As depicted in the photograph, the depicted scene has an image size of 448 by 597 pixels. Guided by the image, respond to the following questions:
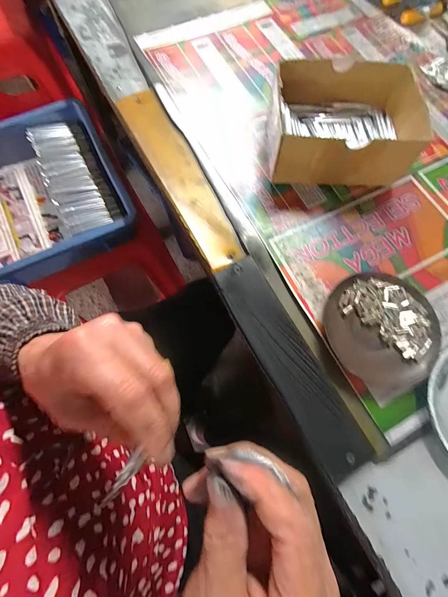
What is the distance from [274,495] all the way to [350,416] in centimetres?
16.9

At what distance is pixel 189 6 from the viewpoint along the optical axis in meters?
0.457

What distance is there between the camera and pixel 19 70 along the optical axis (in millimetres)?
689

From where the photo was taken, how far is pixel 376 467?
0.841ft

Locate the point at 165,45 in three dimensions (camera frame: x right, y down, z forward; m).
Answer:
(-0.090, -0.389, 0.420)

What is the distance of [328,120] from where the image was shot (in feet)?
1.193

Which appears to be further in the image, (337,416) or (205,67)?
(205,67)

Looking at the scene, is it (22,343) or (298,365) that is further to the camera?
(298,365)

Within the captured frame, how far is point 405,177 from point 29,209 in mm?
620

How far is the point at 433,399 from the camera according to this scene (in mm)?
262

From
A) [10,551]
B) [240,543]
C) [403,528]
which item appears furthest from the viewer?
[403,528]

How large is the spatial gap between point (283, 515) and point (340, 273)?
0.829 ft

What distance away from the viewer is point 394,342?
0.914 feet

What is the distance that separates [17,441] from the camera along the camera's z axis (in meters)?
0.213

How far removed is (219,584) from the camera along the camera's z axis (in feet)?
0.387

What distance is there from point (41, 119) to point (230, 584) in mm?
678

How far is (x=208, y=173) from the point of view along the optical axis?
13.65 inches

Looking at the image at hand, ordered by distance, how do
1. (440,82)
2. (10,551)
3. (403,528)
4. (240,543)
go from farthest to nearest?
(440,82) > (403,528) > (10,551) > (240,543)

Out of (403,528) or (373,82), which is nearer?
(403,528)

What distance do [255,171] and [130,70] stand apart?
0.827 feet

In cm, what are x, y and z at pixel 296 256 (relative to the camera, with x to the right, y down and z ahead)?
(8.3, -4.8, 31.3)

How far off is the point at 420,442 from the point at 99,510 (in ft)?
0.971

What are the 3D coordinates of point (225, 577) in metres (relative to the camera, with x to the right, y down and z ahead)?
(0.001, 0.121, 0.118)
